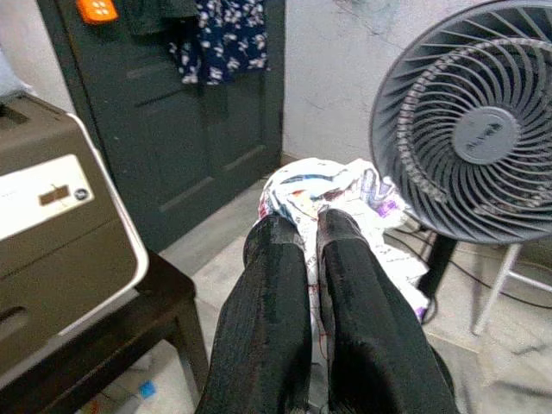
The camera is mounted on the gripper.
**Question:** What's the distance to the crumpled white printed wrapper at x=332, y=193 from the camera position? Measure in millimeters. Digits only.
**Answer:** 102

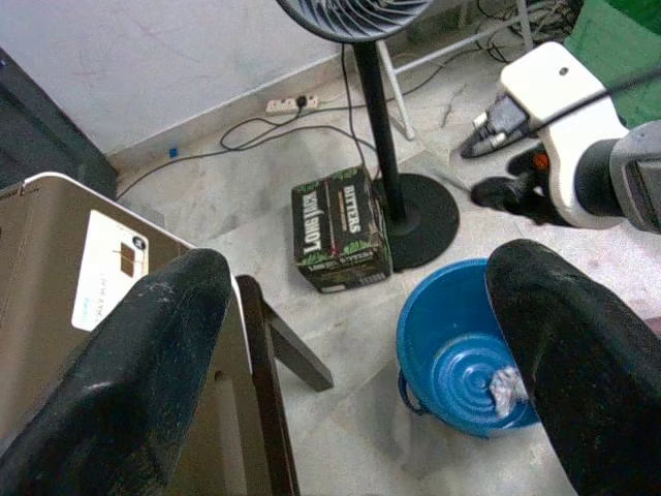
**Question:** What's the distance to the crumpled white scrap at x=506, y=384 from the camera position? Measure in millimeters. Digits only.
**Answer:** 769

